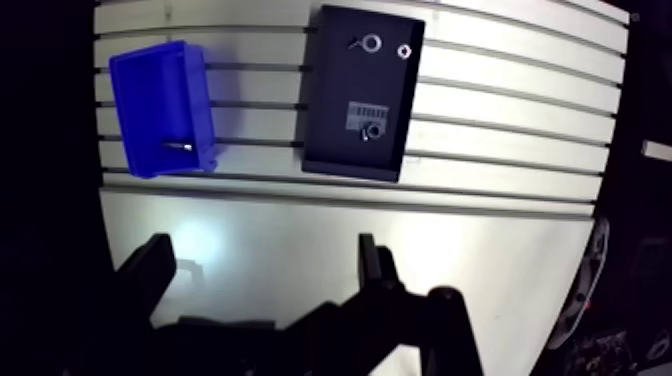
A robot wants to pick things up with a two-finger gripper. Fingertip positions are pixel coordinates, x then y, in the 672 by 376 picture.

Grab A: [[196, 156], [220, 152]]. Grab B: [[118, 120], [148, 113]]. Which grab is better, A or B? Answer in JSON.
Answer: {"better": "B", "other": "off_balance"}

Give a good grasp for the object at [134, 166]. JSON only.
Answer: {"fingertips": [[185, 95], [209, 91]]}

